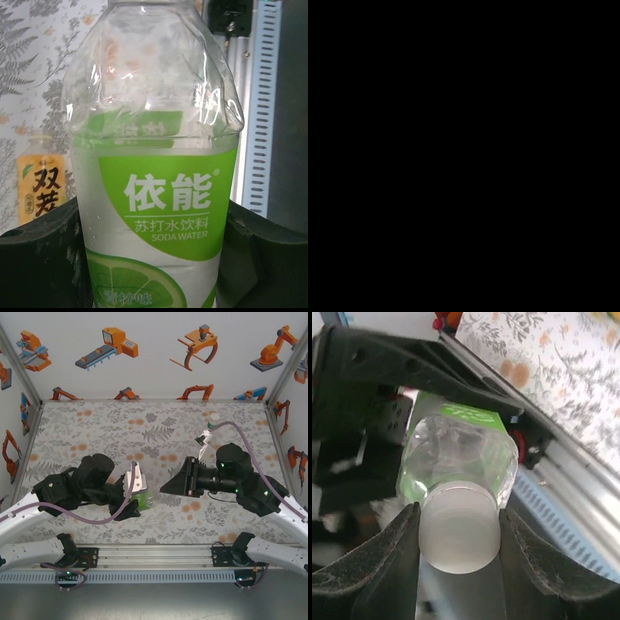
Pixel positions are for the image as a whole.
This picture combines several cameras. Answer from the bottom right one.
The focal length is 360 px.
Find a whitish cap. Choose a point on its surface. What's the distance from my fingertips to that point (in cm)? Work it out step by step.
Where the fingertips would meet: pixel (460, 511), depth ≈ 14.9 cm
Whitish cap: pixel (461, 547), depth ≈ 14.0 cm
Ahead = object depth - fingertip depth = 14.0 - 14.9 = -0.9 cm
Right of the fingertips ≈ 0.0 cm
Down from the fingertips ≈ 1.3 cm
Distance = √(ahead² + right² + down²) = √((-0.9)² + 0.0² + 1.3²) = 1.6 cm
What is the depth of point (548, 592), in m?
0.060
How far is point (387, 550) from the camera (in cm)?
9.3
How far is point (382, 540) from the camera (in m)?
0.101
